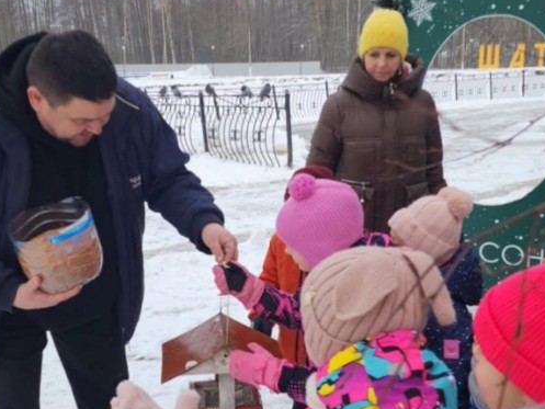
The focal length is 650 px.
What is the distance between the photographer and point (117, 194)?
2346 mm

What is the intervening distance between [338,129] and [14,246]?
2.05 meters

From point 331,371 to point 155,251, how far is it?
509 cm

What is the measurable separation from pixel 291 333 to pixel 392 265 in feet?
5.12

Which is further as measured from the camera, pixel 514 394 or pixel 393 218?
pixel 393 218

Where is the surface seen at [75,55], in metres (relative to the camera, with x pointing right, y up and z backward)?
(-0.58, 0.44, -1.95)

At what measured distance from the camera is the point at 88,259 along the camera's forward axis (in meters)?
1.95

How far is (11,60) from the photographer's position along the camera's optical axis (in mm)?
2138

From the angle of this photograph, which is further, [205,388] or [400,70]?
[400,70]

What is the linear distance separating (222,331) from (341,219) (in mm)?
606

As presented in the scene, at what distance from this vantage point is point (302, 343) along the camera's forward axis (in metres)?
2.91

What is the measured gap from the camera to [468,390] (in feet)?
7.74

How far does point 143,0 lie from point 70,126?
52778 mm

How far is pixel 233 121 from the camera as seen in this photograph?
14232 millimetres

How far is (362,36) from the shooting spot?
352 centimetres

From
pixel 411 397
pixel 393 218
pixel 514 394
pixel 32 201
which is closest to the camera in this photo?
pixel 514 394

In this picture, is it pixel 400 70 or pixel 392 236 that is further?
pixel 400 70

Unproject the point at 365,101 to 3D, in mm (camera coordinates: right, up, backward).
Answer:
(505, 556, -3582)

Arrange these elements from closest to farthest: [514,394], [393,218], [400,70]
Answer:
1. [514,394]
2. [393,218]
3. [400,70]

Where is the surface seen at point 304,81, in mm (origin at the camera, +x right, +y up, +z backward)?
(1658, 6408, -34639)

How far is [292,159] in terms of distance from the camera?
11584mm

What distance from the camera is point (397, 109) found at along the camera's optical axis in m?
3.53

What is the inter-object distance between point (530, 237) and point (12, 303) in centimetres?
168
